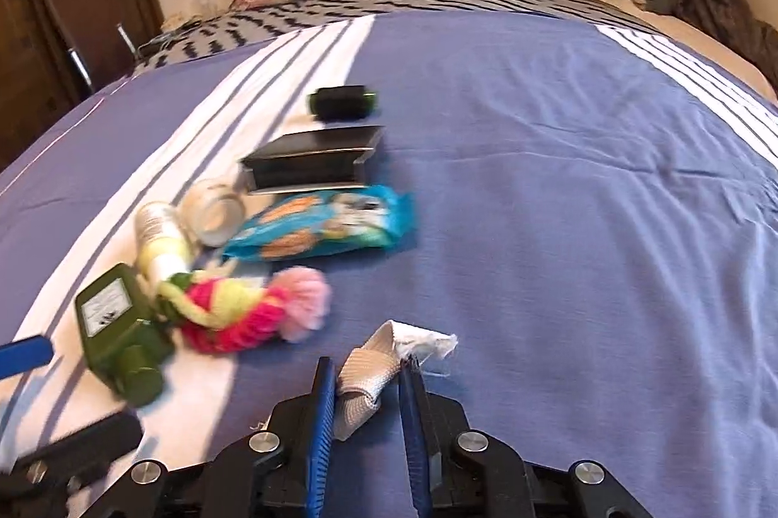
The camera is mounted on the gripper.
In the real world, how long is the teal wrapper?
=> roughly 0.086 m
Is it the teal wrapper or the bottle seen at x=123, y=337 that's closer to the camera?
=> the bottle
